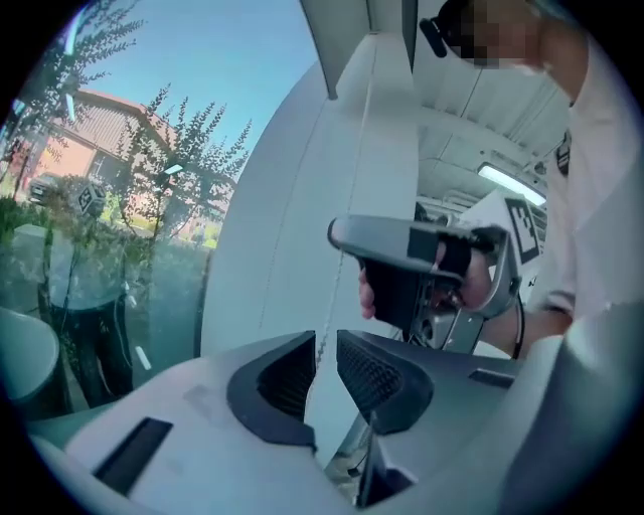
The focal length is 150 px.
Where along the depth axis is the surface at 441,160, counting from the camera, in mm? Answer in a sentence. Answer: In this image, the depth of the surface at 441,160 is roughly 1494 mm.
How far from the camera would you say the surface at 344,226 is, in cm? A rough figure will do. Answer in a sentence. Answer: Along the camera's viewing axis, the surface at 344,226 is 10 cm out.
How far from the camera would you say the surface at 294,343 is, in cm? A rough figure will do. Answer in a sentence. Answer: The surface at 294,343 appears at a camera distance of 6 cm.
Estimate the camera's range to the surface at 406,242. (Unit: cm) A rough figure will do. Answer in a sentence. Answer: Relative to the camera, the surface at 406,242 sits at a depth of 8 cm.
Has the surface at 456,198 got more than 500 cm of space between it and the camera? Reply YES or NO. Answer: NO.
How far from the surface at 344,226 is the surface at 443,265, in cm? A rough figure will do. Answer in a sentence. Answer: Between the surface at 443,265 and the surface at 344,226, the distance is 7 cm.
